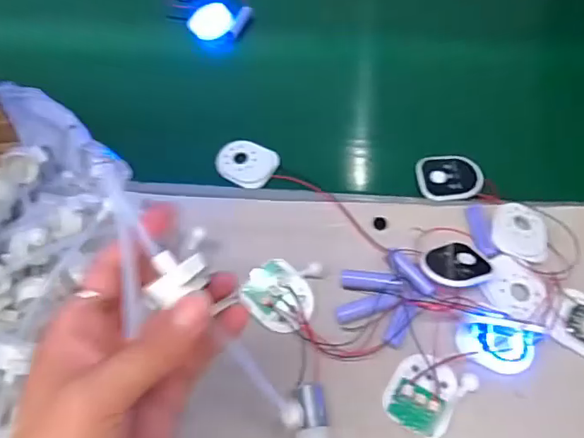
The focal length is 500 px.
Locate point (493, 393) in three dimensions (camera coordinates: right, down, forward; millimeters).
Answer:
(153, 132, 381)

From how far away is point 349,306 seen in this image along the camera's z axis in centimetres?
40.5

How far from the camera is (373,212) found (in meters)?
0.466

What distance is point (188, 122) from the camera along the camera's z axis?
26.64 inches

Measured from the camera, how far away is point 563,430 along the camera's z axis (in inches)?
15.01

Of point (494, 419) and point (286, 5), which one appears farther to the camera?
point (286, 5)

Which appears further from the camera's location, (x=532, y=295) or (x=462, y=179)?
(x=462, y=179)

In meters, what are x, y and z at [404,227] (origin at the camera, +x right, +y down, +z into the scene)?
(0.102, 0.007, 0.456)

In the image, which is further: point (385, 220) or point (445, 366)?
point (385, 220)

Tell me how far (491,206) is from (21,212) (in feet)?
1.310

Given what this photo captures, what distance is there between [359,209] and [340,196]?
0.025 m

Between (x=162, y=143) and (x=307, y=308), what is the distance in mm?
349

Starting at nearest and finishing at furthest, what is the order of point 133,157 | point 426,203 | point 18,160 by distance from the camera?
point 18,160 < point 426,203 < point 133,157

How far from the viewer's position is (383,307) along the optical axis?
403 mm

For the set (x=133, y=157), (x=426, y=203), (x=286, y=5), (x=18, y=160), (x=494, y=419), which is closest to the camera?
(x=494, y=419)

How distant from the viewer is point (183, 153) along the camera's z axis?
0.674 m

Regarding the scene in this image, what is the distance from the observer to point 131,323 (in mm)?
235

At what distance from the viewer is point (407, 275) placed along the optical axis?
0.410m

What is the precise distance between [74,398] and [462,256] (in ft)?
1.054

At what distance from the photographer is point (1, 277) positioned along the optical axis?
14.18 inches

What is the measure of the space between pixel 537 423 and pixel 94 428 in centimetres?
32.4

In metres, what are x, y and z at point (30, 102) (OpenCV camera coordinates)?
(-0.243, -0.108, 0.469)

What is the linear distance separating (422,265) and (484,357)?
83 mm
